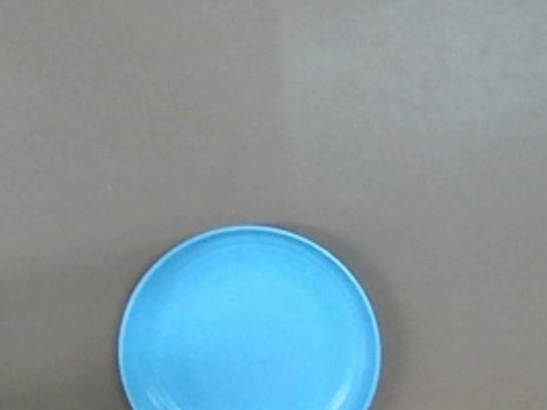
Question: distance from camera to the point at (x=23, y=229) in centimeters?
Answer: 62.7

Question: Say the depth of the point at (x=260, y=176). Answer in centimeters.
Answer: 61.0

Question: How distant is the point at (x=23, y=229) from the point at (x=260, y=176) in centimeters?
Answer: 18.8

